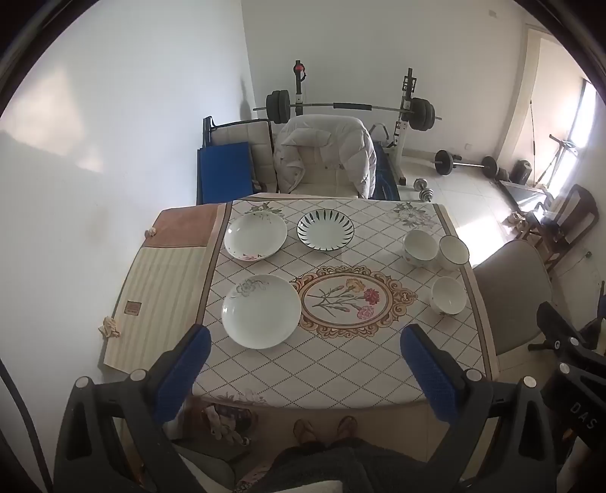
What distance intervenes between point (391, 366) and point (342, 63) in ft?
7.69

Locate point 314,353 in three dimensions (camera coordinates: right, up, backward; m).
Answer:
(0.024, -0.230, -0.528)

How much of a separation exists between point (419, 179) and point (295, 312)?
1.94 m

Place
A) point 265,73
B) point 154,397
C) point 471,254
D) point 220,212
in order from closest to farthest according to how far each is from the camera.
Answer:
point 154,397 < point 220,212 < point 471,254 < point 265,73

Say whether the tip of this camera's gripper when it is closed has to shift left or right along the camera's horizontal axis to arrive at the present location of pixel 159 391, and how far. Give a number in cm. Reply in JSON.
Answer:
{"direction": "left", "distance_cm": 6.2}

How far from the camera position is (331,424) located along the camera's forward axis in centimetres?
95.8

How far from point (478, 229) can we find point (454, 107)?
1388mm

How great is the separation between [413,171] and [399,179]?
32.1 centimetres

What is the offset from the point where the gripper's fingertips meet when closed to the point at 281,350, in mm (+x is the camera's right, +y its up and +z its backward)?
(-56, -191, -406)

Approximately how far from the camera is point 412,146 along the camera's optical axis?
2.27 m

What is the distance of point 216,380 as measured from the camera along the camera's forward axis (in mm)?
488

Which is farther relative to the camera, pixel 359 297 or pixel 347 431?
pixel 347 431

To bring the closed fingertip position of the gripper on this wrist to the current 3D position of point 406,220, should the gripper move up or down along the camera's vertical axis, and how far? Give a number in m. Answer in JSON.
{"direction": "up", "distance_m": 0.168}

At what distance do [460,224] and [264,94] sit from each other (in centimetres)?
226.4

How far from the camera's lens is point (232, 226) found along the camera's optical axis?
773mm

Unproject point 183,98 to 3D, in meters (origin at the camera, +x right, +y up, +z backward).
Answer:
(-0.625, 0.822, -0.862)

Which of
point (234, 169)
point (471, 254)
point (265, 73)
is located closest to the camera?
point (234, 169)

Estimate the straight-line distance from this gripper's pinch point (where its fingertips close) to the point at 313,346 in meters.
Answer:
0.45

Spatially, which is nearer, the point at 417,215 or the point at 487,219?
the point at 417,215

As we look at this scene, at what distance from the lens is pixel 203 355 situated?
0.11 meters

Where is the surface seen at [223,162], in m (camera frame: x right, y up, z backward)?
(-0.461, 0.542, -1.187)

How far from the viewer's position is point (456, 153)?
222.6cm

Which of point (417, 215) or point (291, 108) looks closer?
point (417, 215)

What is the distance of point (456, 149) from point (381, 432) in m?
2.96

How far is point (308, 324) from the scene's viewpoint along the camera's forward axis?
1.883ft

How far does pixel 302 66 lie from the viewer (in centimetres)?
146.0

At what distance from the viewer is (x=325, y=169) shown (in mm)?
1304
